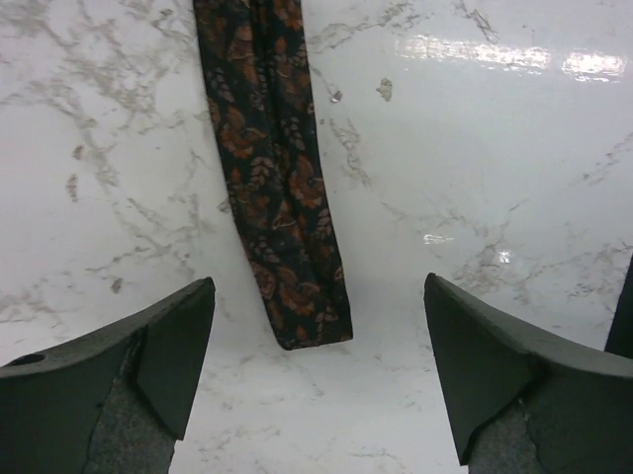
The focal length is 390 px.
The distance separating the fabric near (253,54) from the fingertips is 5 inches.
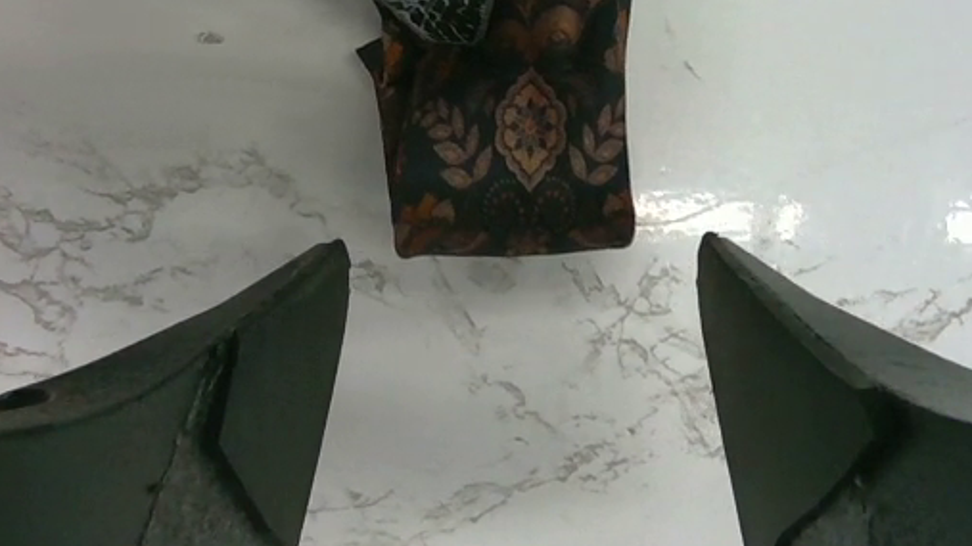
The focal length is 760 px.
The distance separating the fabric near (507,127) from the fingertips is 1 inch.
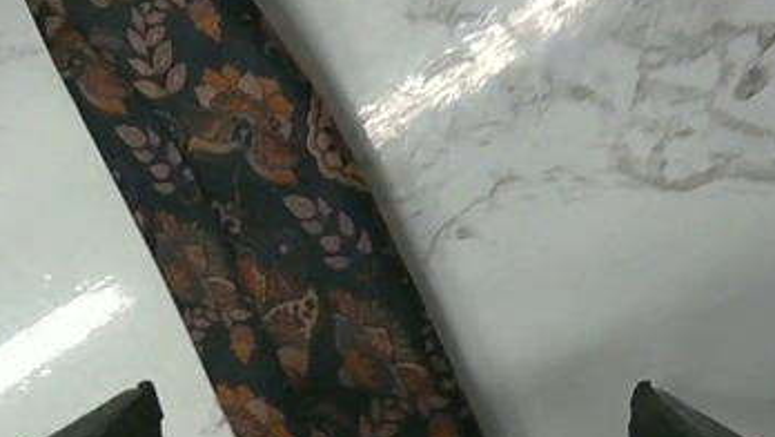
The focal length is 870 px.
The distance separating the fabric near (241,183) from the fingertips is 2 inches.
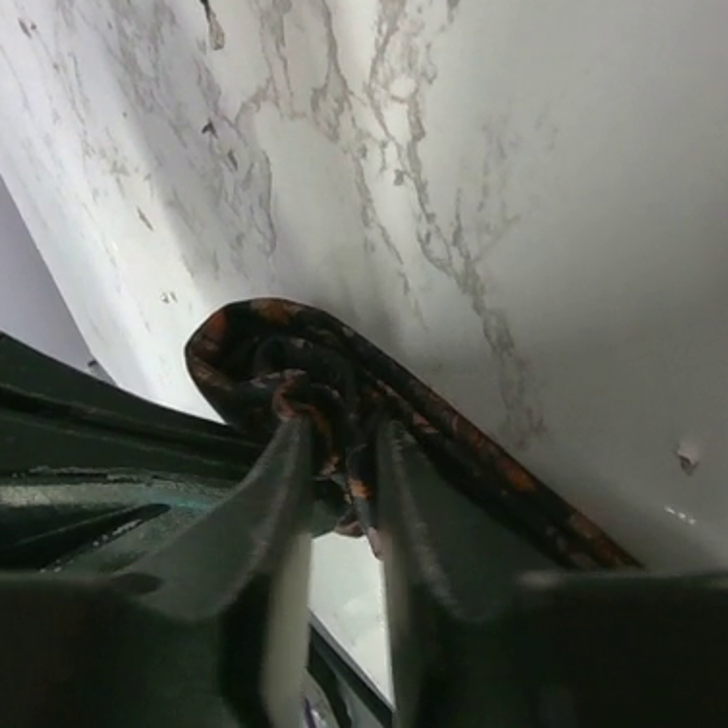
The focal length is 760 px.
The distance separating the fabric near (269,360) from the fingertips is 1 inch.
